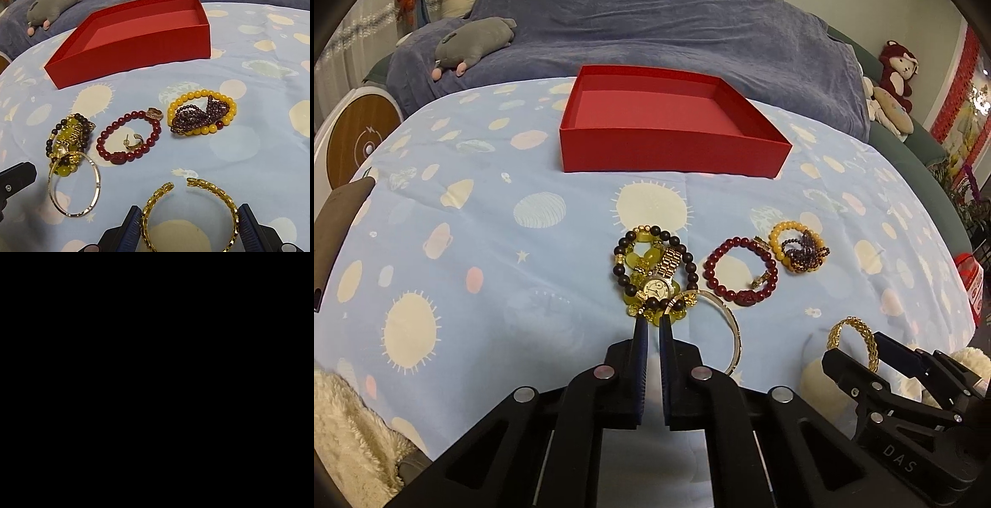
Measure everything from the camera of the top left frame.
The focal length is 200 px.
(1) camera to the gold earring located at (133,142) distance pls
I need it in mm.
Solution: Around 195 mm.
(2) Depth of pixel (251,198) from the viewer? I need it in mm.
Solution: Its depth is about 131 mm.
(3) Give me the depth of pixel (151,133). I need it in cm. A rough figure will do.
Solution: That's 20 cm.
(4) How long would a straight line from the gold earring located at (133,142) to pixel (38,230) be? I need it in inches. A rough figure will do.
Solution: approx 5 in
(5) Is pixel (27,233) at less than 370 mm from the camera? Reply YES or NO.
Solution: YES
